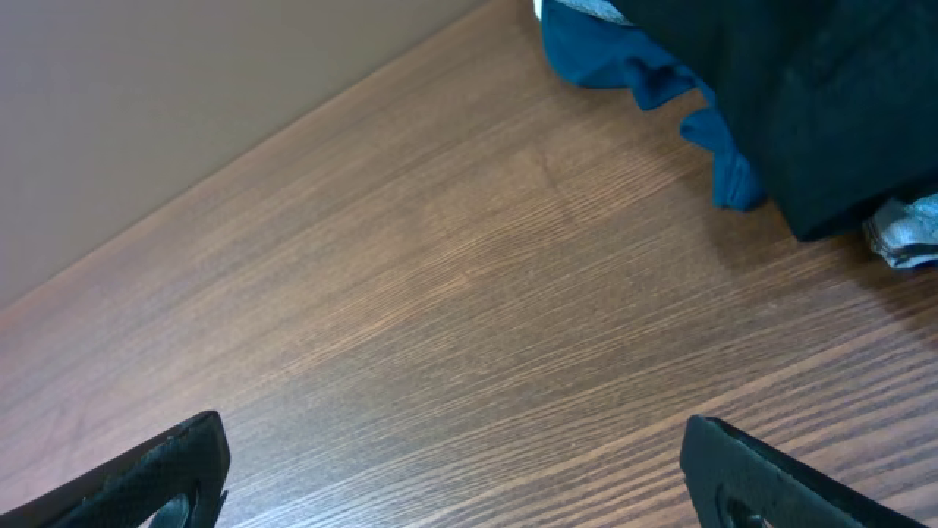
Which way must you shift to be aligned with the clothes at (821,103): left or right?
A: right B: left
A: right

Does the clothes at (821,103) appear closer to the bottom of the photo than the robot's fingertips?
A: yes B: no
B: no

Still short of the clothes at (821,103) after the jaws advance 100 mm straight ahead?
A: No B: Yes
B: Yes

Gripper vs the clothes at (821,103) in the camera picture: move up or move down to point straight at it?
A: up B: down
A: up

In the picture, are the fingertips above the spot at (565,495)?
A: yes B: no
A: yes

